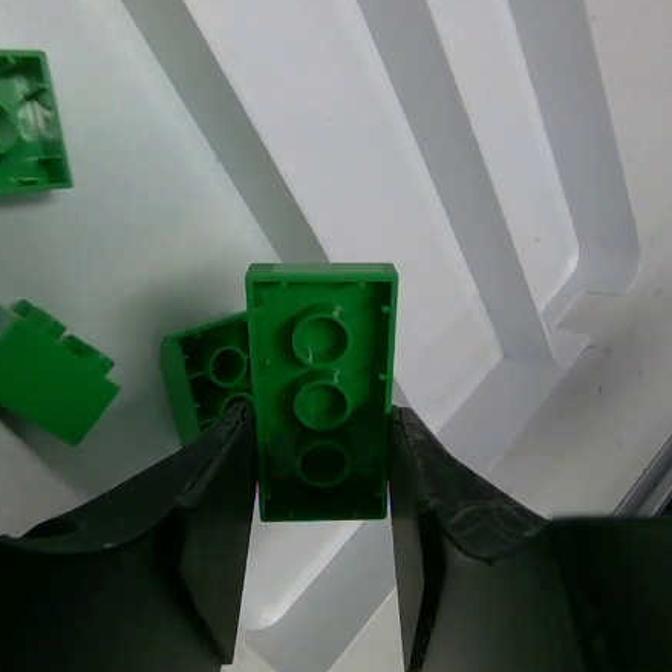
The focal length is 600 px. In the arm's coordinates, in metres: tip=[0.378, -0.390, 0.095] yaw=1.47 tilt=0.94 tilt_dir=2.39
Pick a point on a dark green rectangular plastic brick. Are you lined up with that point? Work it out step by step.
Dark green rectangular plastic brick: pixel (320, 346)
Where the gripper would land if lowered straight down: (323, 419)
Offset right in the picture ≈ -0.008 m
Offset up in the picture ≈ 0.020 m
Picture right, in the arm's axes = (cos(yaw), sin(yaw)) = (cos(1.47), sin(1.47)) = (0.101, 0.995)
Picture up, in the arm's axes = (-sin(yaw), cos(yaw)) = (-0.995, 0.101)
Move = offset right * picture right + offset up * picture up = -0.008 * (0.101, 0.995) + 0.020 * (-0.995, 0.101) = (-0.021, -0.006) m
New position = tip + move = (0.378, -0.390) + (-0.021, -0.006) = (0.357, -0.396) m
Distance to move = sqrt((-0.021)^2 + (-0.006)^2) = 0.022 m
Lined up (within 0.02 m)? 0.022 >= 0.02, so no
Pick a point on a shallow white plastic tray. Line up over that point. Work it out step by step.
Shallow white plastic tray: pixel (456, 193)
Where the gripper would land if lowered straight down: (323, 419)
Offset right in the picture ≈ 0.116 m
Offset up in the picture ≈ 0.063 m
Picture right, in the arm's axes = (cos(yaw), sin(yaw)) = (cos(1.47), sin(1.47)) = (0.101, 0.995)
Picture up, in the arm's axes = (-sin(yaw), cos(yaw)) = (-0.995, 0.101)
Move = offset right * picture right + offset up * picture up = 0.116 * (0.101, 0.995) + 0.063 * (-0.995, 0.101) = (-0.051, 0.122) m
New position = tip + move = (0.378, -0.390) + (-0.051, 0.122) = (0.327, -0.268) m
Distance to move = sqrt((-0.051)^2 + 0.122^2) = 0.132 m
Already lined up (within 0.02 m)? 0.132 >= 0.02, so no
